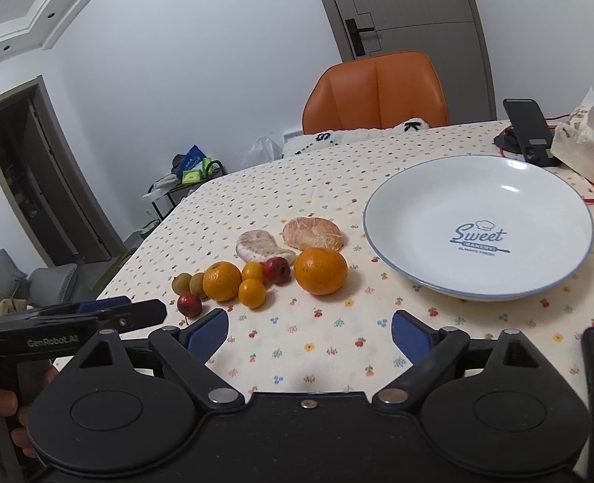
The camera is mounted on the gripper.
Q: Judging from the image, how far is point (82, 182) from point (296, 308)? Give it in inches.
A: 110.3 inches
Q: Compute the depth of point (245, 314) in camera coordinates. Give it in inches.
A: 9.8 inches
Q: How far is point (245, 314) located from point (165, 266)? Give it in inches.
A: 7.4 inches
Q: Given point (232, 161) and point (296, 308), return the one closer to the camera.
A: Point (296, 308)
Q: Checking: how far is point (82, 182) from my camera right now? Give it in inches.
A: 82.8 inches
